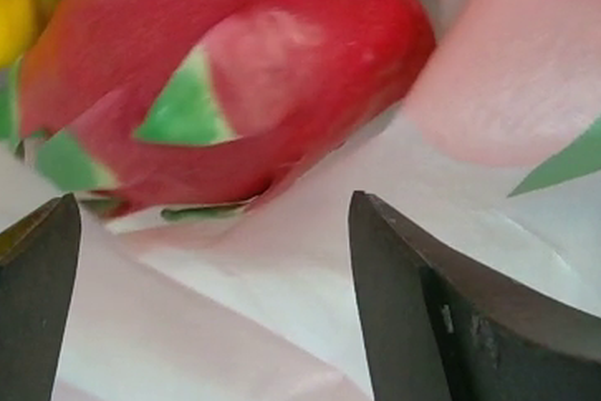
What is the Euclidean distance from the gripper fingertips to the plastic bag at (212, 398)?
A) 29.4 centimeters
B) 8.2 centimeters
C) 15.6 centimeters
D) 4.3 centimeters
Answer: C)
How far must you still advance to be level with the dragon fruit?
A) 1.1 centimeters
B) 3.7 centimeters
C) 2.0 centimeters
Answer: B)
